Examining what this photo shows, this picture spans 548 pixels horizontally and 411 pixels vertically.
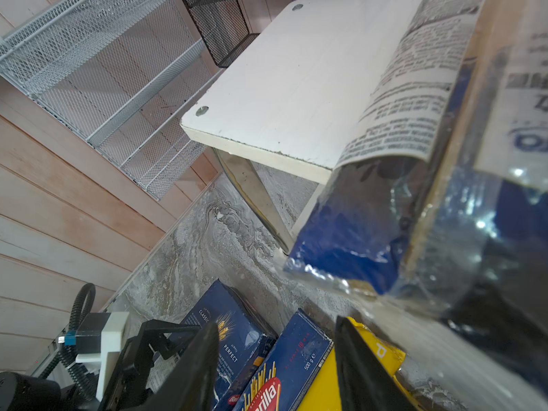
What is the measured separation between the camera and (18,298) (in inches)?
19.74

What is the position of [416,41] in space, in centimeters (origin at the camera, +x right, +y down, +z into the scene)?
(6.7, -7.2, 10.7)

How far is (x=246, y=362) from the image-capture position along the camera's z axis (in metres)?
0.342

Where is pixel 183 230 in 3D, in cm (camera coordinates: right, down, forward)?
(-24.6, 6.3, 62.4)

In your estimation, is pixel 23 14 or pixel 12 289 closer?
pixel 23 14

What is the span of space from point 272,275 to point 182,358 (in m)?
0.411

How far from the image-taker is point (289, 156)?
0.134 meters

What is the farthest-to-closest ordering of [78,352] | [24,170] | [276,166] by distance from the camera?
[24,170], [78,352], [276,166]

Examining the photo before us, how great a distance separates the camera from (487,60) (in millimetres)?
84

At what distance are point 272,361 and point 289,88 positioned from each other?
0.365m

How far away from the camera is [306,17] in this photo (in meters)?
0.224

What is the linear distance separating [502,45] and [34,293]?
0.803 meters

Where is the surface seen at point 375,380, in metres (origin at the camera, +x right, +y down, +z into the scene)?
(0.028, 0.045, 0.064)

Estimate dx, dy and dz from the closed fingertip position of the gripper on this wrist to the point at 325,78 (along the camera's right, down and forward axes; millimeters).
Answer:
(38, -133, 66)

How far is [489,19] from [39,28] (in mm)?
568

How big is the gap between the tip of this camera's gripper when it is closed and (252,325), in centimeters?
30.0

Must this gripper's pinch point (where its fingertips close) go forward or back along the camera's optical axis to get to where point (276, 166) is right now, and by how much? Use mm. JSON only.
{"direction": "forward", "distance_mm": 54}

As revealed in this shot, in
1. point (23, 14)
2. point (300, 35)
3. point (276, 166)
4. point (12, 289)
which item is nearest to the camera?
point (276, 166)

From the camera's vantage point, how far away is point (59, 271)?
540 mm

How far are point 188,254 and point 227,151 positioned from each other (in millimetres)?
460

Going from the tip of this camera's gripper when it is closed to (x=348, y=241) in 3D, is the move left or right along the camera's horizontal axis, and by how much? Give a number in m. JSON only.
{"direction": "right", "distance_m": 0.025}

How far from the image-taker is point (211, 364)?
0.080 metres

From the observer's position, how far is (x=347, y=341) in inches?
3.21

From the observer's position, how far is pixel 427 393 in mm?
315

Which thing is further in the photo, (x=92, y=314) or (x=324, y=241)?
(x=92, y=314)

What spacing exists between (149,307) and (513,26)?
653mm

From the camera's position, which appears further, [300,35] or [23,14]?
[23,14]
